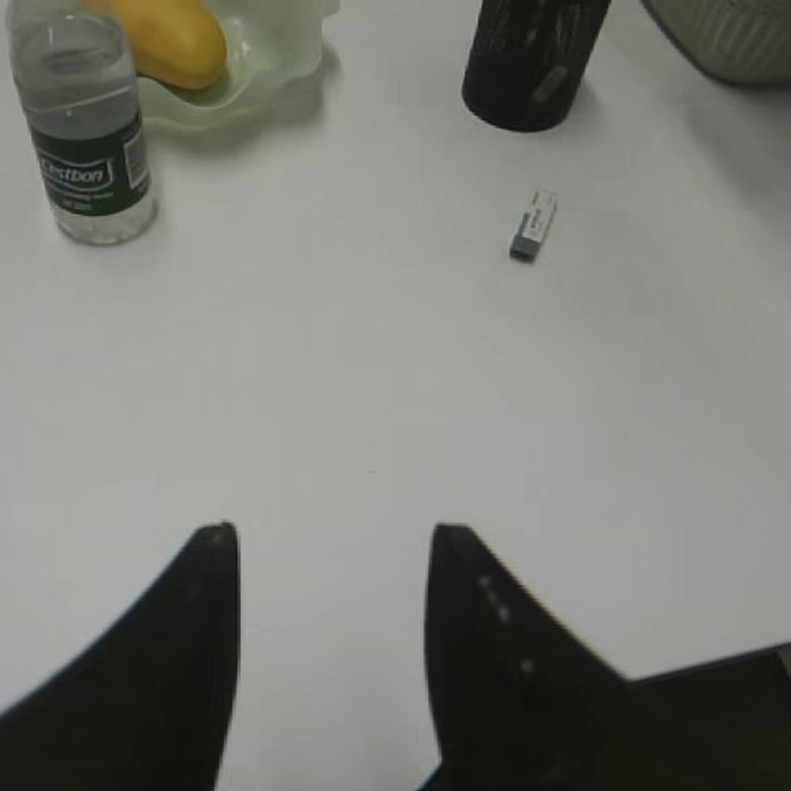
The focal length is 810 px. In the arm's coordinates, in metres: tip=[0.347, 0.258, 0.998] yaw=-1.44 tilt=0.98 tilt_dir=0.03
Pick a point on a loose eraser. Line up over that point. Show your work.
Loose eraser: at (536, 224)
Going straight down, the gripper lands: below the image
Error right in the image ≈ 0.170 m
Error up in the image ≈ 0.332 m
Image right, in the arm's axes = (cos(yaw), sin(yaw)) = (cos(-1.44), sin(-1.44)) = (0.130, -0.991)
Image up, in the arm's axes = (-sin(yaw), cos(yaw)) = (0.991, 0.130)
Move = error right × image right + error up × image up = 0.170 × (0.130, -0.991) + 0.332 × (0.991, 0.130) = (0.351, -0.125) m
New position = tip + move = (0.347, 0.258) + (0.351, -0.125) = (0.698, 0.133) m
Distance to move = √(0.351² + (-0.125)²) = 0.373 m
Lined up before moving (within 0.02 m)? 0.373 ≥ 0.02, so no
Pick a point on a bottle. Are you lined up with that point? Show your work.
Bottle: at (84, 139)
Going straight down, the gripper lands: below the image
Error right in the image ≈ -0.100 m
Error up in the image ≈ 0.295 m
Image right, in the arm's axes = (cos(yaw), sin(yaw)) = (cos(-1.44), sin(-1.44)) = (0.130, -0.991)
Image up, in the arm's axes = (-sin(yaw), cos(yaw)) = (0.991, 0.130)
Move = error right × image right + error up × image up = -0.100 × (0.130, -0.991) + 0.295 × (0.991, 0.130) = (0.279, 0.137) m
New position = tip + move = (0.347, 0.258) + (0.279, 0.137) = (0.626, 0.395) m
Distance to move = √(0.279² + 0.137²) = 0.311 m
Lined up (within 0.02 m)? 0.311 ≥ 0.02, so no
